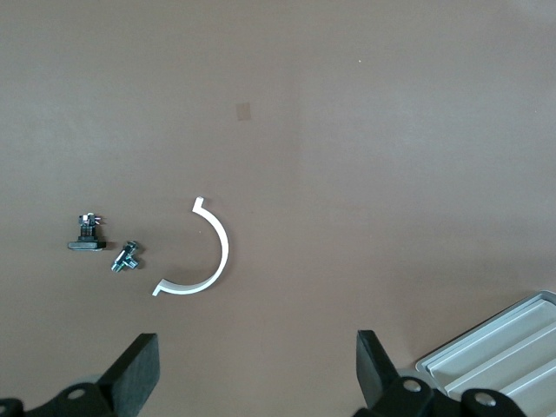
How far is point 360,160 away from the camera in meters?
0.585

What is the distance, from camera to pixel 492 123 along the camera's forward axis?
57.8 centimetres

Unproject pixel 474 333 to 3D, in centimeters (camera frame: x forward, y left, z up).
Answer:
(61.3, -35.6, -22.2)

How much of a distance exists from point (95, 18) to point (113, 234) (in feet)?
1.187

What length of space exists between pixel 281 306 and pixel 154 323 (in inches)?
9.42

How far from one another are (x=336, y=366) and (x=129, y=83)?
0.628 meters

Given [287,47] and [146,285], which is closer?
[287,47]

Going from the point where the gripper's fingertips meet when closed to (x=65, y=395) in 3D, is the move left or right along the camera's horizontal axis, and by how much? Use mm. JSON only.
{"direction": "left", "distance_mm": 56}

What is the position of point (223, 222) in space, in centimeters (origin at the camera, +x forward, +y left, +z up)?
(59.8, 10.1, -1.9)

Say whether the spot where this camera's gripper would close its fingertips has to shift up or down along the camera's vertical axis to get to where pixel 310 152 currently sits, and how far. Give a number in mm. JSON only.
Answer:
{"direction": "up", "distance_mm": 166}

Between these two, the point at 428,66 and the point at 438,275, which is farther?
the point at 438,275

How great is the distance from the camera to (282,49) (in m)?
0.559

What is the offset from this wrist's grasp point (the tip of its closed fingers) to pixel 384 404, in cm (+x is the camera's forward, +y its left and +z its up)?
(-6.9, -4.0, 0.7)

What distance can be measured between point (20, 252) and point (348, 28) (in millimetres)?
696

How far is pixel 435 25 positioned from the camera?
1.824 ft

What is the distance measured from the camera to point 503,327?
1.984 feet

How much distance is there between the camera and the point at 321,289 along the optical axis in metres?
0.616

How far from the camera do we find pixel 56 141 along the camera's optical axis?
22.67 inches

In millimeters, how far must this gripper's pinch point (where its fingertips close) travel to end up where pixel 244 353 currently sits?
512

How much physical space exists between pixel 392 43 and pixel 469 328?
53.5cm

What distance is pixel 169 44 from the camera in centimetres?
55.6

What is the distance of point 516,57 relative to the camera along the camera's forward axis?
1.850ft

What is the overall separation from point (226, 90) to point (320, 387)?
1.872ft

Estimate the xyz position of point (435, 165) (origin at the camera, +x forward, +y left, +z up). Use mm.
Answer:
(587, -271, 82)
